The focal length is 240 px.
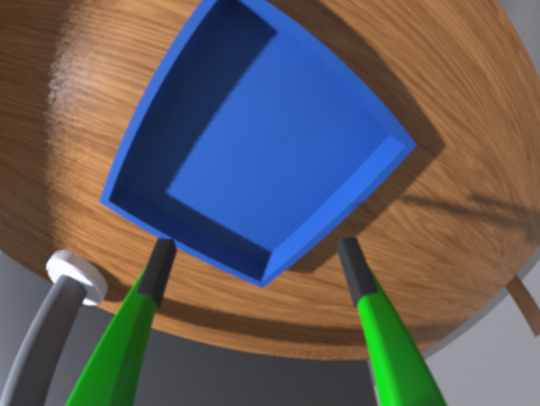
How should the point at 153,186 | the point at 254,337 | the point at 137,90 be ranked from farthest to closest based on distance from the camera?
the point at 254,337, the point at 153,186, the point at 137,90

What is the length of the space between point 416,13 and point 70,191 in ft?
1.076

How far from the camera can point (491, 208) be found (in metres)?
0.223

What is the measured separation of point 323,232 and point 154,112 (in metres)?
0.150

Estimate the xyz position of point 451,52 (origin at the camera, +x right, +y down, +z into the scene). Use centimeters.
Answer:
(14.7, -11.6, 13.0)

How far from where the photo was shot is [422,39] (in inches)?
5.00

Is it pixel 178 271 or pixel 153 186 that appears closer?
pixel 153 186

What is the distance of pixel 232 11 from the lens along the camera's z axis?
11.5 cm

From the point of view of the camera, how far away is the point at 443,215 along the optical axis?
221mm

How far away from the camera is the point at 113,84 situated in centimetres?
13.4

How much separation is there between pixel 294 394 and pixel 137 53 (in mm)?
718

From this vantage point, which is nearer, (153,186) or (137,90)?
(137,90)

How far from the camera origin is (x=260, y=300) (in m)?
0.273

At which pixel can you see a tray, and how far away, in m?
(250, 140), 0.164 m

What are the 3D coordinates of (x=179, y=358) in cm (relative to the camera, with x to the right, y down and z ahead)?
(-19.9, 35.7, 45.2)

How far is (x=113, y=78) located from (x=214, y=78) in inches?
2.97

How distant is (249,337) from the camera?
0.331 metres

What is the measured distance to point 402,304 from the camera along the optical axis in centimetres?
31.3
